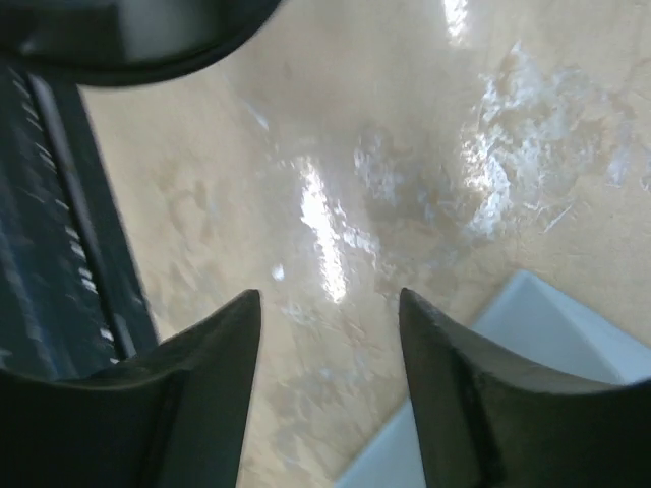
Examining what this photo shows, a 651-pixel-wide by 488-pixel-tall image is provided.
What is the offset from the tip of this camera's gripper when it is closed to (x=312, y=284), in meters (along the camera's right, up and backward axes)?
(-0.012, -0.004, -0.115)

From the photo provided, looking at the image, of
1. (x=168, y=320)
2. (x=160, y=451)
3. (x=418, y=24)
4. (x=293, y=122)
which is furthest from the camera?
(x=168, y=320)

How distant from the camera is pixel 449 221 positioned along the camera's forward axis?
23.5 cm

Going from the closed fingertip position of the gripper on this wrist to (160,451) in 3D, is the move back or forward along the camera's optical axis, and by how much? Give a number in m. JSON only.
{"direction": "back", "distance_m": 0.086}

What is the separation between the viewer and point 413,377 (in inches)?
4.91

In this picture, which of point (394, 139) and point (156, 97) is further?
point (156, 97)

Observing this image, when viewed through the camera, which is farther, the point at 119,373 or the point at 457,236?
the point at 457,236

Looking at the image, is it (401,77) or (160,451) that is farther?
(401,77)

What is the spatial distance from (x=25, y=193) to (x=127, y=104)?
11.1 centimetres

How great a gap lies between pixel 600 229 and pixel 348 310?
0.153 meters

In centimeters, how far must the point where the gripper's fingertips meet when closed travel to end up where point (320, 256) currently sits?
11.0

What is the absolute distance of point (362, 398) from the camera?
0.275 metres

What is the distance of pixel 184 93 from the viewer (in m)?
0.254

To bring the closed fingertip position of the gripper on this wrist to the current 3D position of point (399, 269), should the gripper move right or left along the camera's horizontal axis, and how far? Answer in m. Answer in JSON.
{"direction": "right", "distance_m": 0.042}

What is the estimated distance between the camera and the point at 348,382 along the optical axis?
0.901 feet

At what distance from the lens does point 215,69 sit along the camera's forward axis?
0.246 m

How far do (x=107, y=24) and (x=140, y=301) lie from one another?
10.44 inches

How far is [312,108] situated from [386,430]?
0.719 feet

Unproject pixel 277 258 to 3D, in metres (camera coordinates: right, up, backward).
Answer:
(-0.037, -0.006, -0.265)

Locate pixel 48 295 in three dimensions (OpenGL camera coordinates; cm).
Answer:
(-22.3, -3.5, -31.0)

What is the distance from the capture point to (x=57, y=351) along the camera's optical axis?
1.048 ft

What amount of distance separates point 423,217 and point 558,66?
0.341 feet

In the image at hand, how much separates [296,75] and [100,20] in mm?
180

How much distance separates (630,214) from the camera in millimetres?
213

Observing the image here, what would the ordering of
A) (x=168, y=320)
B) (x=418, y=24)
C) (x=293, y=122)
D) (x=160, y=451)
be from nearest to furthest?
(x=160, y=451), (x=418, y=24), (x=293, y=122), (x=168, y=320)

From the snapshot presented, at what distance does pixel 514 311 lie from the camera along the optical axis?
0.782 feet

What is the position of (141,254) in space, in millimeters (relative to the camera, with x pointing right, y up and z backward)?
(-139, -3, -289)
